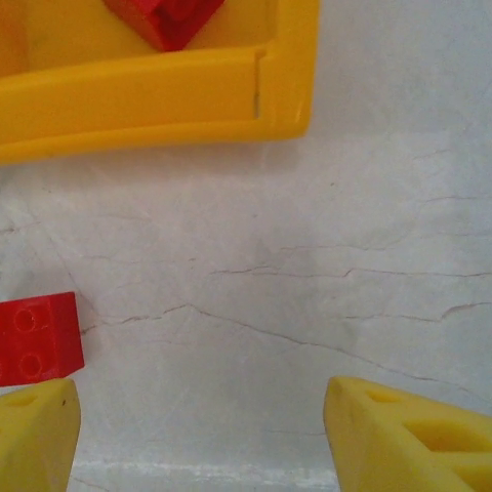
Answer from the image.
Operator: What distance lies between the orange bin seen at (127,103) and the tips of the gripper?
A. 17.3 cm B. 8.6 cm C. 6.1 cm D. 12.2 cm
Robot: B
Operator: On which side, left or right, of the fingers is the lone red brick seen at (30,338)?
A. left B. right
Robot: A
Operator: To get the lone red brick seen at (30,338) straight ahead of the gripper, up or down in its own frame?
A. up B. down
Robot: B
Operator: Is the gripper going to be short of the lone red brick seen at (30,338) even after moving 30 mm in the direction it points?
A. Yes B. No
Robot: A
